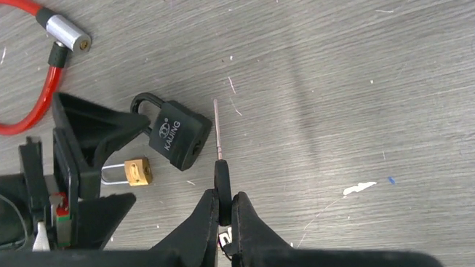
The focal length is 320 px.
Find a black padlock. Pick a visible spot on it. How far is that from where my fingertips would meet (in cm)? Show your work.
Where the fingertips would meet: at (224, 197), depth ≈ 14.9 cm
Black padlock: at (177, 134), depth ≈ 30.3 cm
Forward = object depth − fingertip depth = 30.3 − 14.9 = 15.4 cm
Right of the fingertips ≈ -4.8 cm
Down from the fingertips ≈ -4.2 cm
Straight-line distance = √(forward² + right² + down²) = √(15.4² + (-4.8)² + (-4.2)²) = 16.7 cm
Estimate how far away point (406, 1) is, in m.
0.23
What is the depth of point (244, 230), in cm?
9.3
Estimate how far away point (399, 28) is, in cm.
24.1
